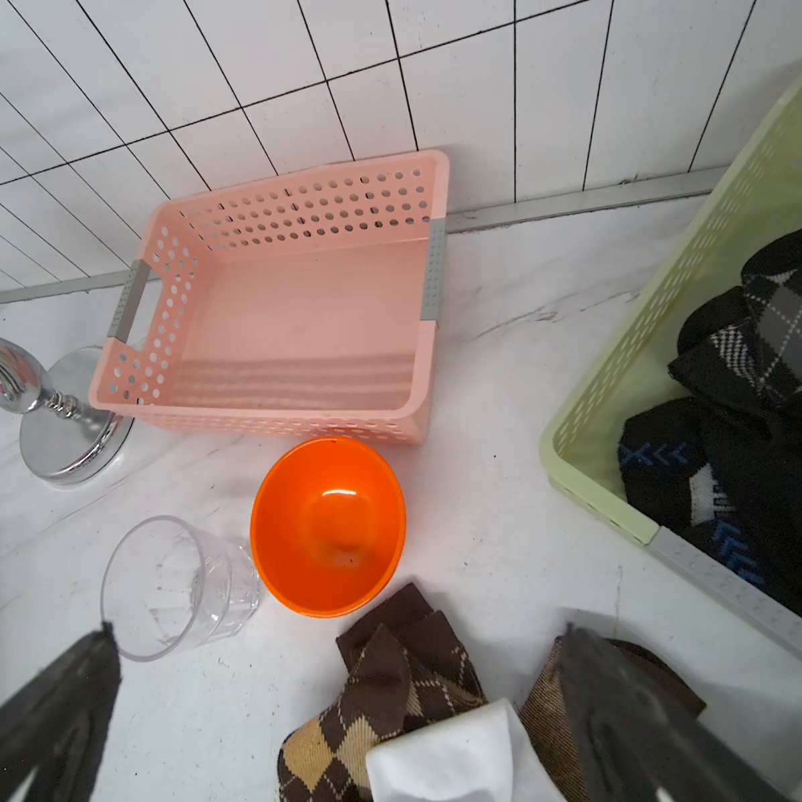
Q1. How far away along the pointing direction is the green basket at [615, 361] from the gripper fingertips?
A1. 7.5 inches

Q2. How close are the fingertips to the empty pink basket at [303, 313], distance-wise?
A2. 14.8 inches

Q3. Relative to the gripper, how far over to the left or right is the green basket at [615, 361]?
A3. right 6.5 inches

